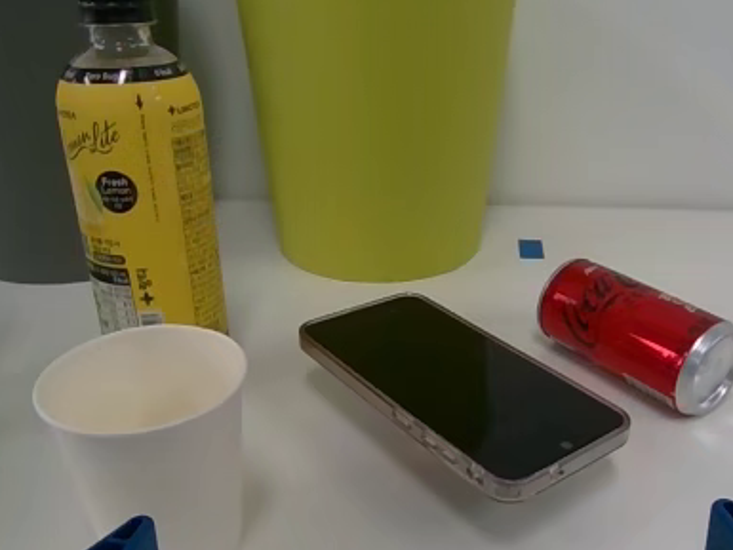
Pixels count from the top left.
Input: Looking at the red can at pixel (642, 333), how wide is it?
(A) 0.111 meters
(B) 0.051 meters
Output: (B)
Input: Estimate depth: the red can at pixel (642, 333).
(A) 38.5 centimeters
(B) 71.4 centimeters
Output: (A)
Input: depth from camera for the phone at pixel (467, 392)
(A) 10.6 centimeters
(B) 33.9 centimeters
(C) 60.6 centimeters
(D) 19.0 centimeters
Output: (B)
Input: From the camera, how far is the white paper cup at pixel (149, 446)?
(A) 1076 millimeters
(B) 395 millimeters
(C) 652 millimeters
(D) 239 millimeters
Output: (D)
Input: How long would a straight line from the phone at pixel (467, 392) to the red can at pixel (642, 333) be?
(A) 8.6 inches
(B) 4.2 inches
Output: (B)
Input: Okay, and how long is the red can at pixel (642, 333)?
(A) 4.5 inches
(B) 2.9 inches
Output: (A)
